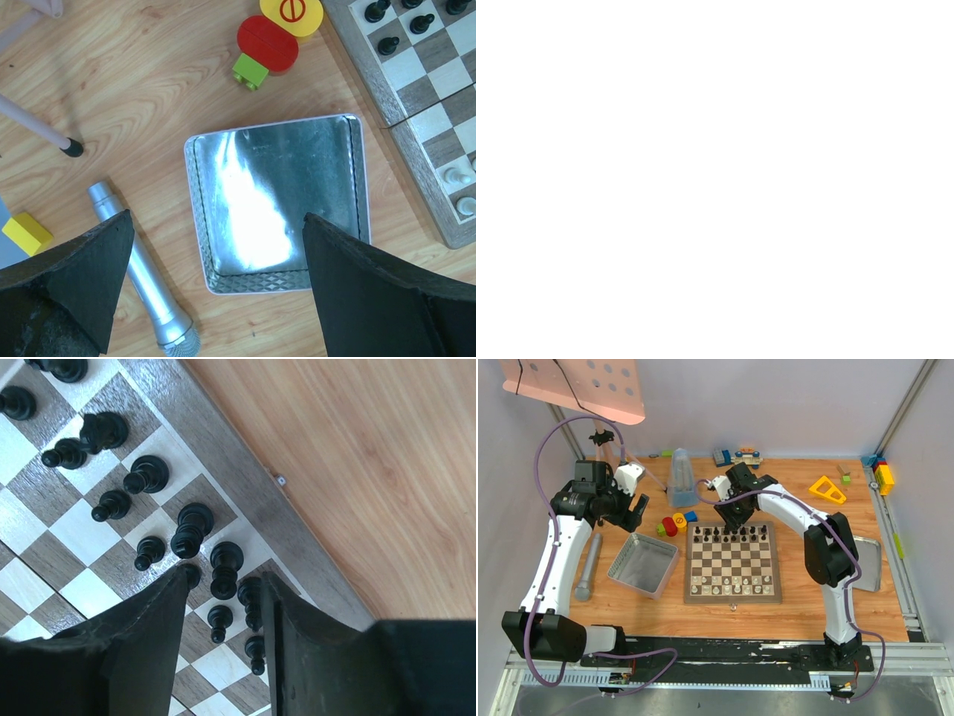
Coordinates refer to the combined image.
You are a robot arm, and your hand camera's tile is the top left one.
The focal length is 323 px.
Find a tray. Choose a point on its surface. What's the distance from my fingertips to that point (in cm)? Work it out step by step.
Where the fingertips would meet: pixel (217, 219), depth: about 14.9 cm
Tray: pixel (197, 193), depth: about 36.1 cm
Ahead = object depth - fingertip depth = 36.1 - 14.9 = 21.2 cm
Right of the fingertips: about -2.4 cm
Down from the fingertips: about -0.4 cm
Straight-line distance = sqrt(ahead^2 + right^2 + down^2) = sqrt(21.2^2 + (-2.4)^2 + (-0.4)^2) = 21.3 cm
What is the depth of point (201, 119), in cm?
36.3
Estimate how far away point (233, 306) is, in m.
0.396
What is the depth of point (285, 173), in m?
0.357
